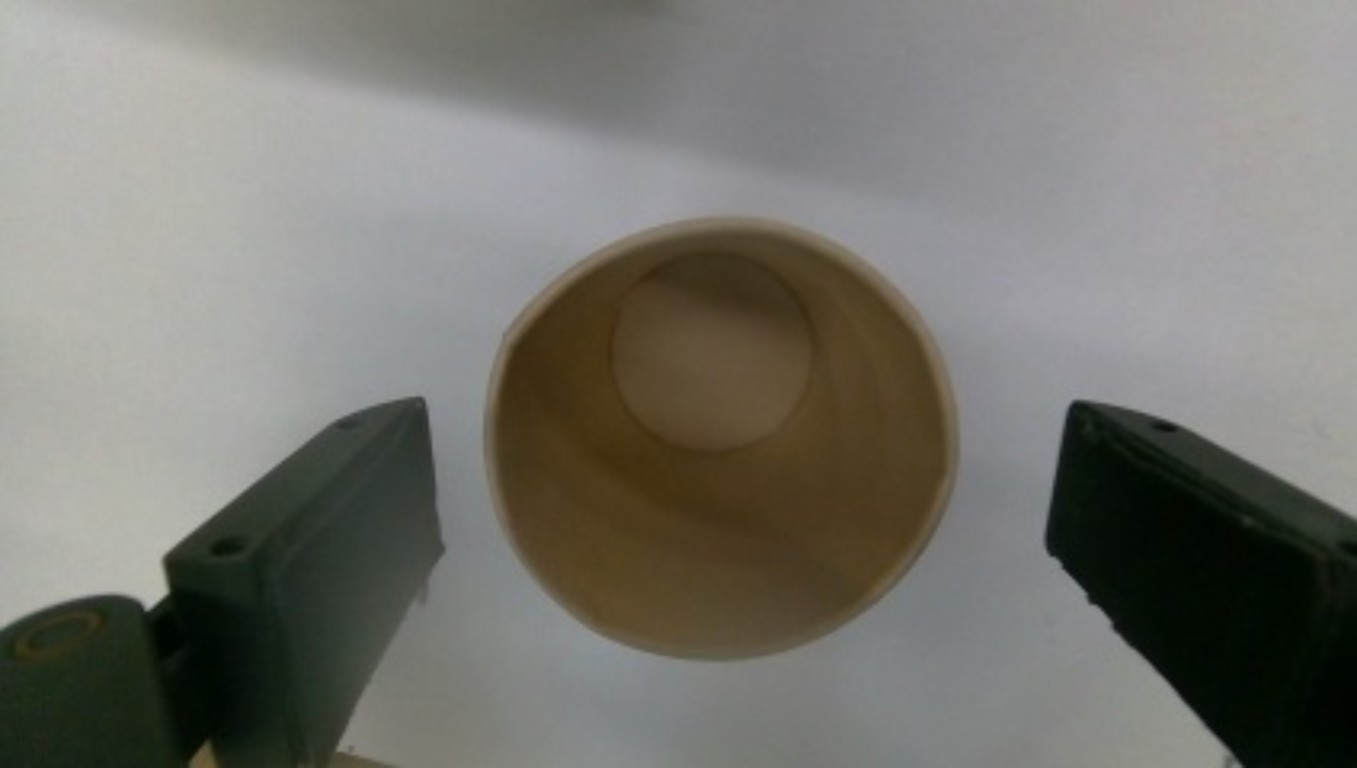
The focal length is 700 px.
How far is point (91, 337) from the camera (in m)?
0.191
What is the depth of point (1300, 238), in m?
0.175
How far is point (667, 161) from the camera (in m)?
0.176
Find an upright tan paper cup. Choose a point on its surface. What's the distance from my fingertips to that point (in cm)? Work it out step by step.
Where the fingertips would meet: pixel (732, 424), depth ~ 11.2 cm
Upright tan paper cup: pixel (721, 436), depth ~ 18.9 cm
Forward = object depth - fingertip depth = 18.9 - 11.2 = 7.7 cm
Right of the fingertips ~ 0.3 cm
Down from the fingertips ~ 0.8 cm
Total distance = sqrt(forward**2 + right**2 + down**2) = sqrt(7.7**2 + 0.3**2 + 0.8**2) = 7.7 cm
